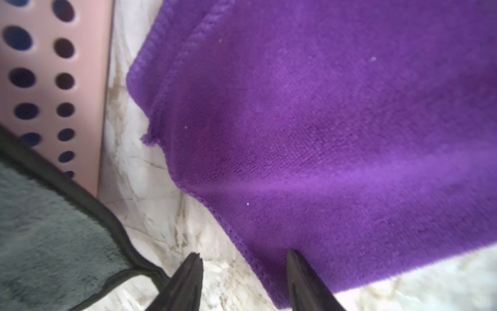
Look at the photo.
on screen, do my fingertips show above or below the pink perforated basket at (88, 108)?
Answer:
below
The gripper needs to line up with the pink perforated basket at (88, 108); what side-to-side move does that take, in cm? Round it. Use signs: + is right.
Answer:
-9
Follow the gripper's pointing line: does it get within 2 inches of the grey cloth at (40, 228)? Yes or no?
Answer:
no
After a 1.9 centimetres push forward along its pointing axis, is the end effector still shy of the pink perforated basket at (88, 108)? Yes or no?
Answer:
yes
